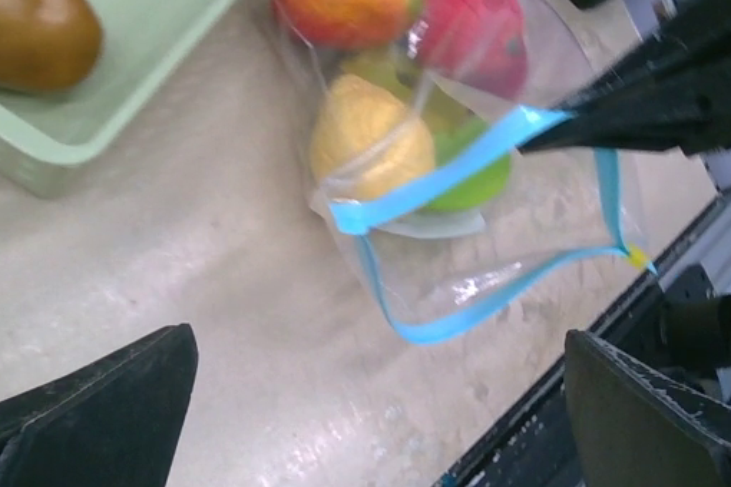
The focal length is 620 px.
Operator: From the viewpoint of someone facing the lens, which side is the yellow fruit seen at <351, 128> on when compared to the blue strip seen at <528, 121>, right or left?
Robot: right
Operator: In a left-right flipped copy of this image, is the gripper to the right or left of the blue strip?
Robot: right
